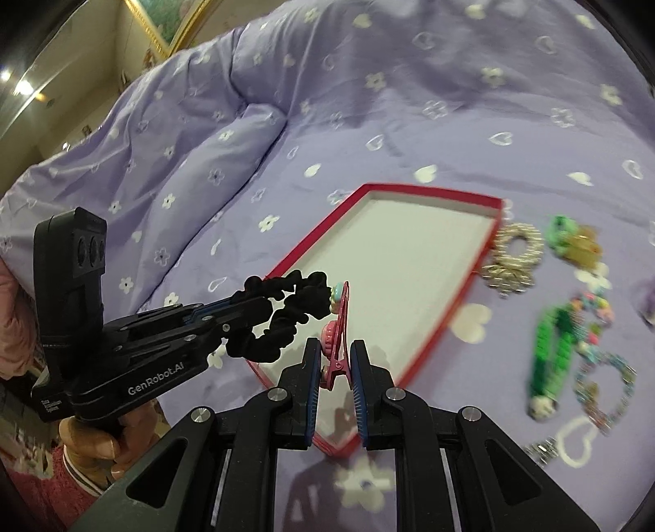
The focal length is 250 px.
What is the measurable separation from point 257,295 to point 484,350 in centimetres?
17.6

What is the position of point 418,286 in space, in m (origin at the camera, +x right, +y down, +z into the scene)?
(0.083, 0.005, 0.235)

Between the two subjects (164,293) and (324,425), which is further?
(164,293)

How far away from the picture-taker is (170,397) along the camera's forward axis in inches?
11.58

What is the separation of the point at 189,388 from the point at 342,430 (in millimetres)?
230

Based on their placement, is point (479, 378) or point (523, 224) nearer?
point (479, 378)

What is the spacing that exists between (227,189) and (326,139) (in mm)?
289

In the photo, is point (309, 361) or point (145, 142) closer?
point (309, 361)

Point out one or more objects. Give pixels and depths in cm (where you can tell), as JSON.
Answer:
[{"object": "box", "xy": [430, 192], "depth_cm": 29.0}, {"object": "pink hair clip", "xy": [333, 335], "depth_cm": 12.7}, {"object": "beaded bracelet", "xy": [605, 380]}, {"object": "green hair clip", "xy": [552, 348]}, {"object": "scrunchie", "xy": [286, 315], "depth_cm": 17.0}]

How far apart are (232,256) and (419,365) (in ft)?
1.242

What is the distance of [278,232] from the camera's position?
0.415 metres

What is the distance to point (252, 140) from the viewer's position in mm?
603

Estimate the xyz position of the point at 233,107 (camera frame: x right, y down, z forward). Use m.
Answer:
(-0.354, -0.620, 0.693)

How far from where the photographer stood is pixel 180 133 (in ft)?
1.969

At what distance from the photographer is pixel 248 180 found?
64.4 centimetres

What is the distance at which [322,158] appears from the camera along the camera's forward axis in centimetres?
49.8

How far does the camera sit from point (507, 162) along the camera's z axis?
25.9cm

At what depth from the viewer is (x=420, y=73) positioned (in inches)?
13.21
